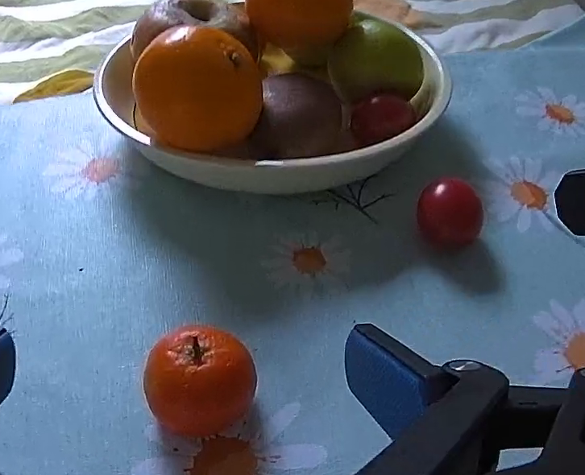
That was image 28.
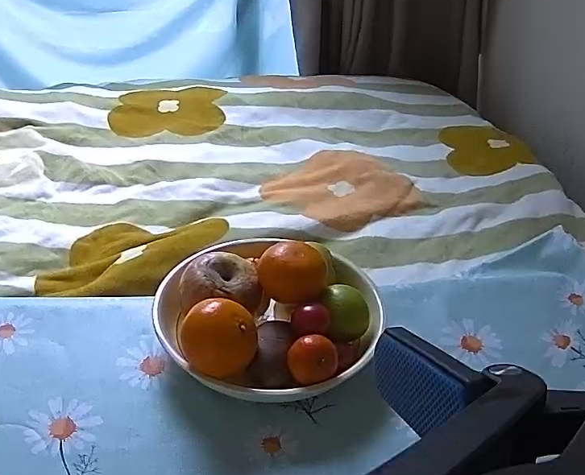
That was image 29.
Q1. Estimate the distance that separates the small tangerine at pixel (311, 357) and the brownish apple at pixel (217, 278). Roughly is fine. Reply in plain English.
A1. The segment joining the small tangerine at pixel (311, 357) and the brownish apple at pixel (217, 278) has a length of 10 centimetres.

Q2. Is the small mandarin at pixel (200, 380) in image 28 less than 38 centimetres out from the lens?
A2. Yes

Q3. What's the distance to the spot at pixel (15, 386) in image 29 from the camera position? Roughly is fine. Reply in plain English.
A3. The depth at the spot at pixel (15, 386) in image 29 is 45 centimetres.

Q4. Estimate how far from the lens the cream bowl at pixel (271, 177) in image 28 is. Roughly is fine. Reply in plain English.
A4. The depth of the cream bowl at pixel (271, 177) in image 28 is 26 centimetres.

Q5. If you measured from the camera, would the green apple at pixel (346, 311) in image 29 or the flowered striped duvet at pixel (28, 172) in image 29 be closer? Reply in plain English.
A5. For the green apple at pixel (346, 311) in image 29 versus the flowered striped duvet at pixel (28, 172) in image 29, closer to the camera is the green apple.

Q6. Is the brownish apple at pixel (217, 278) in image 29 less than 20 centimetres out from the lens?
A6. No

